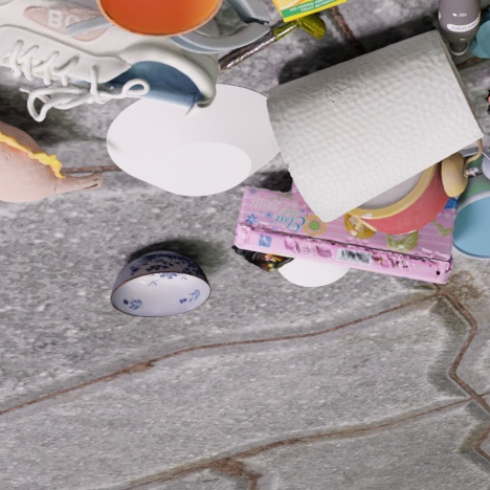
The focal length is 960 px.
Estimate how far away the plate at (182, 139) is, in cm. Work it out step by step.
Edges: (109, 156), (271, 125)
Physical size parallel to the image plane ≈ 15.9 cm
Size in the image = √((271 - 109)² + (156 - 125)²) = 165 px
Depth = focal length · physical size / size in the image = 960 · 15.9 / 165 = 92.5 cm
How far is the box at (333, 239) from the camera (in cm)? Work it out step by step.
Edges: (235, 224), (453, 243)
Physical size parallel to the image plane ≈ 23.0 cm
Size in the image = √((453 - 235)² + (243 - 224)²) = 219 px
Depth = focal length · physical size / size in the image = 960 · 23.0 / 219 = 100.8 cm
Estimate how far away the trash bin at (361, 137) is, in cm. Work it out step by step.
Edges: (284, 161), (464, 89)
Physical size parallel to the image plane ≈ 17.4 cm
Size in the image = √((464 - 284)² + (161 - 89)²) = 194 px
Depth = focal length · physical size / size in the image = 960 · 17.4 / 194 = 86.1 cm
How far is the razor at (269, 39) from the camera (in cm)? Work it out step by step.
Edges: (219, 59), (324, 23)
Physical size parallel to the image plane ≈ 9.6 cm
Size in the image = √((324 - 219)² + (59 - 23)²) = 111 px
Depth = focal length · physical size / size in the image = 960 · 9.6 / 111 = 83.0 cm
